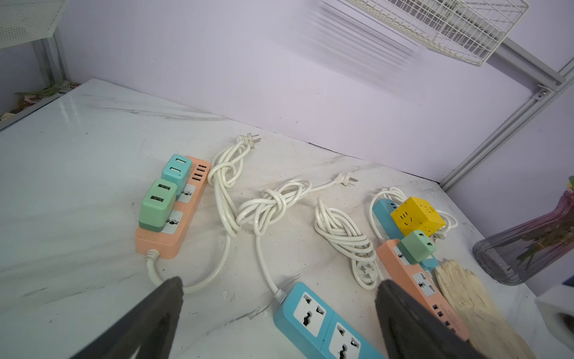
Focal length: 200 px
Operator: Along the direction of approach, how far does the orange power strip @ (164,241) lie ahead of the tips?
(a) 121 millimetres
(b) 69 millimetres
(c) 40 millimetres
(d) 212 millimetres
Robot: a
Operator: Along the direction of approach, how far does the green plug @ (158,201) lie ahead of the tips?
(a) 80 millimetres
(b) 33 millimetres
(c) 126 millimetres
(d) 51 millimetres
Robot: c
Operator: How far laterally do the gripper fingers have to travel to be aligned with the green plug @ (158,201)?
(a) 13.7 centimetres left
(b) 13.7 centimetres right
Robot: a
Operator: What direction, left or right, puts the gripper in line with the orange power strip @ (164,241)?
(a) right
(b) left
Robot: b
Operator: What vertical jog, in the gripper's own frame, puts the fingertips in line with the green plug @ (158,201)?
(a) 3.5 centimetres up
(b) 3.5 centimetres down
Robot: b
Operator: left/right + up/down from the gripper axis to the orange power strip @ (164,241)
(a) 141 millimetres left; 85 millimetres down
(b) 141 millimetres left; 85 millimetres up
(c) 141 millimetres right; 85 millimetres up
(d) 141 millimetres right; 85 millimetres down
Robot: a
